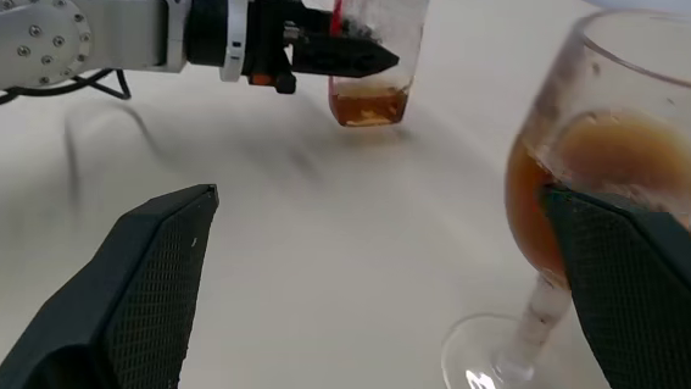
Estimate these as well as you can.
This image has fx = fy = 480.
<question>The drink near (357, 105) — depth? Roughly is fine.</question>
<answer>The drink near (357, 105) sits about 37 cm away.</answer>
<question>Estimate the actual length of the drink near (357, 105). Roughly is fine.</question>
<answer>Looks like 6 cm.</answer>
